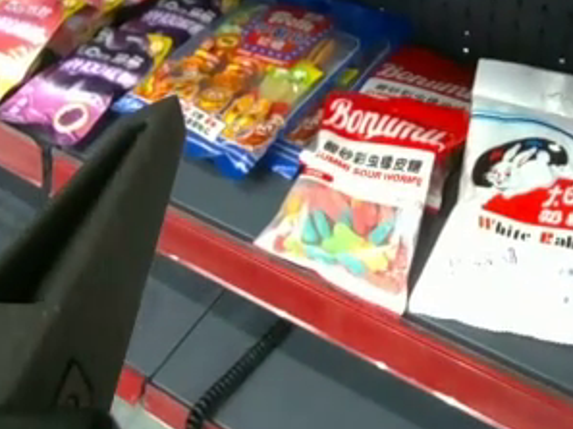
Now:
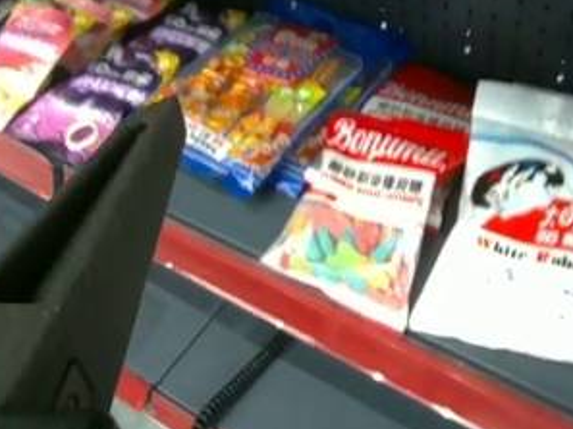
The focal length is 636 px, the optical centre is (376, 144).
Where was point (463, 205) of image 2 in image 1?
[464, 185]
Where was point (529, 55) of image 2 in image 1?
[530, 33]
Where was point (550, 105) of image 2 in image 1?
[553, 83]
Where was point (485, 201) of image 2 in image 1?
[486, 181]
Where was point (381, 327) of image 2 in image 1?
[379, 310]
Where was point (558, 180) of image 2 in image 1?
[562, 159]
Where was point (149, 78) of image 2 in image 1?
[141, 60]
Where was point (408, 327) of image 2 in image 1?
[406, 310]
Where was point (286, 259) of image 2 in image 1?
[281, 242]
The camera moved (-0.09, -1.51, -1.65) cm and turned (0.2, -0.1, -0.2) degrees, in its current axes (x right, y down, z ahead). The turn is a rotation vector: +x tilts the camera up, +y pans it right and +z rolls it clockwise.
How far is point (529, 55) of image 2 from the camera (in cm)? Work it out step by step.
Match in image 1: (530, 33)
Lens distortion: small
Corrected for the turn = (530, 33) rotated by (-0.2, 0.1, 0.2) degrees = (531, 36)
Shift in y = 36 - 55 = -19 px
Pixels from centre = 36 - 144 = -108 px
Depth = (focal length × move down - pixels from centre × move ahead) / shift = (636 × (-1.51) - (-108) × (-1.65)) / (-19) = (-960.36 - 178.2) / (-19) = -1138.56 / (-19) = 59.9 cm
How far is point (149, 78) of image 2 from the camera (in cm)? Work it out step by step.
Match in image 1: (141, 60)
Lens distortion: small
Corrected for the turn = (141, 60) rotated by (-0.2, 0.1, 0.2) degrees = (143, 61)
Shift in y = 61 - 78 = -17 px
Pixels from centre = 61 - 144 = -83 px
Depth = (focal length × move down - pixels from centre × move ahead) / shift = (636 × (-1.51) - (-83) × (-1.65)) / (-17) = (-960.36 - 136.95) / (-17) = -1097.31 / (-17) = 64.5 cm
